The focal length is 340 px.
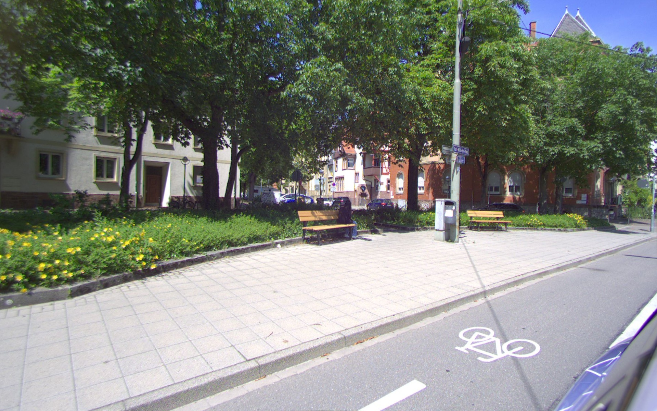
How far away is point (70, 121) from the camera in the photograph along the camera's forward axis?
59.6 ft

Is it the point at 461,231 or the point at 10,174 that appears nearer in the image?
the point at 461,231

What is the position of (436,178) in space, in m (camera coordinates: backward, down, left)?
(-35.88, -2.28, -11.85)

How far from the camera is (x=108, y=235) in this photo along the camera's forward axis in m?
5.11

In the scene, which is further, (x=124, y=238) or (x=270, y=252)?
(x=270, y=252)

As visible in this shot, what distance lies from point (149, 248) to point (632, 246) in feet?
52.4

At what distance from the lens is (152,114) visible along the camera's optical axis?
960 cm

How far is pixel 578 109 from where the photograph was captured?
19.3 metres

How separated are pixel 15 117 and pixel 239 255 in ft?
66.4

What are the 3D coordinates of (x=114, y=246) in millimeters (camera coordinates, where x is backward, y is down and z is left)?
(-4714, 601, 2907)

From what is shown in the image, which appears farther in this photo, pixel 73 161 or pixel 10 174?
pixel 73 161

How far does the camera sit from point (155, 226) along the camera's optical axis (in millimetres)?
6400

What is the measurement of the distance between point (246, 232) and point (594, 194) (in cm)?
3766

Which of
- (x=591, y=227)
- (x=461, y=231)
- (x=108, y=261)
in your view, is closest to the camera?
(x=108, y=261)

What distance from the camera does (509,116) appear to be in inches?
568

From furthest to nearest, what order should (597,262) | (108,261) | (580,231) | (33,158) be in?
(33,158)
(580,231)
(597,262)
(108,261)

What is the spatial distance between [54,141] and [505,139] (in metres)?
25.7

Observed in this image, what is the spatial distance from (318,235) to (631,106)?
18.9 metres

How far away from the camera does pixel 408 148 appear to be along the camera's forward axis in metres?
16.6

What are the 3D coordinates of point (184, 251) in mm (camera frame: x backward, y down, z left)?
(-6081, 868, 2502)

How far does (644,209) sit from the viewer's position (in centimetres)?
3365

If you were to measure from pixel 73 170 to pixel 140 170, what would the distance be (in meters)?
4.08

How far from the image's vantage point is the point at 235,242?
24.1 feet
